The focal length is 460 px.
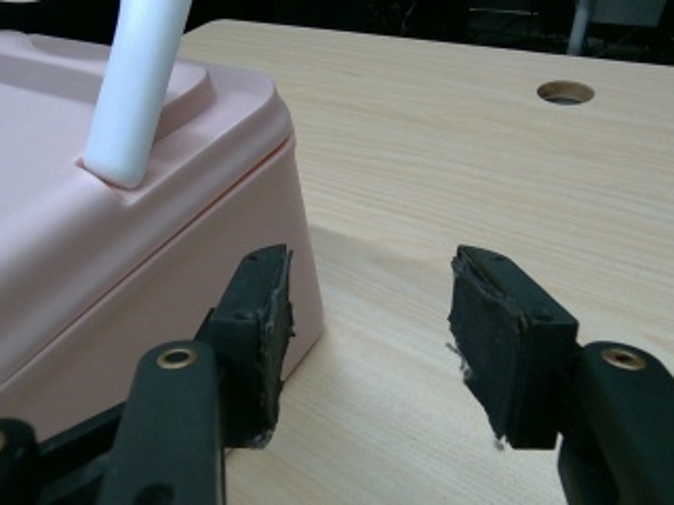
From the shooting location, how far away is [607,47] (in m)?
1.72

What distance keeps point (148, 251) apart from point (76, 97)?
7.3 centimetres

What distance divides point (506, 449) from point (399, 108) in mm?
331

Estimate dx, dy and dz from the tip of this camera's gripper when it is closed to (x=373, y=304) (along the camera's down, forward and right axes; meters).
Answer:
(0.025, 0.165, 0.015)

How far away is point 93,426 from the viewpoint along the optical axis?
63 mm

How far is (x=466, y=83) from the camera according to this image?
46.9cm

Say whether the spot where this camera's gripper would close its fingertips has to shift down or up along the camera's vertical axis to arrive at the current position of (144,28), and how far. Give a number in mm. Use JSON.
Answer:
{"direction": "up", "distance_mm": 66}

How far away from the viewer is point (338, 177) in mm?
376

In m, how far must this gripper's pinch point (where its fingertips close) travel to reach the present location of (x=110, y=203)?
0.07

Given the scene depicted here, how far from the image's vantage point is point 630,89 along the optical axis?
0.42m

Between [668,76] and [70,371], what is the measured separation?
53.5 centimetres

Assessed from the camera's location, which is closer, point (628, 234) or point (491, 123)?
point (628, 234)

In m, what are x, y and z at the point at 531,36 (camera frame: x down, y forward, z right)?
(-0.945, 1.998, 0.852)

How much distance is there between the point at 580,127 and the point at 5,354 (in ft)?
1.38

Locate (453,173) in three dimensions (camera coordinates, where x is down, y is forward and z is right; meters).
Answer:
(-0.062, 0.361, 0.092)

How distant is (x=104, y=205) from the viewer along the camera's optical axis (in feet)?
0.41

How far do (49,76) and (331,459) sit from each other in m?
0.20

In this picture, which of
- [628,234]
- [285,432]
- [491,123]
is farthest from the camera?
[491,123]

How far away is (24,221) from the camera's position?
0.379ft

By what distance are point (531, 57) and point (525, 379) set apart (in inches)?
20.17

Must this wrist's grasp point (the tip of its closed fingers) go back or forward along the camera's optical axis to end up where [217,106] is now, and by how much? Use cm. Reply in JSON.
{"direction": "forward", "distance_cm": 4.9}

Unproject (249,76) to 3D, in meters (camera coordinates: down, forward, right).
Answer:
(-0.068, 0.175, -0.034)

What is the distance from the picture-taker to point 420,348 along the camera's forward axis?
25.2 cm

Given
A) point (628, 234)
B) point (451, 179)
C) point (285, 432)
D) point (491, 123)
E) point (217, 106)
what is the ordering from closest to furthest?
point (217, 106), point (285, 432), point (628, 234), point (451, 179), point (491, 123)

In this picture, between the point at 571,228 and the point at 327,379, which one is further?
the point at 571,228

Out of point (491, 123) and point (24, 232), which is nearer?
point (24, 232)

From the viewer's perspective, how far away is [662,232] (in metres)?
0.29
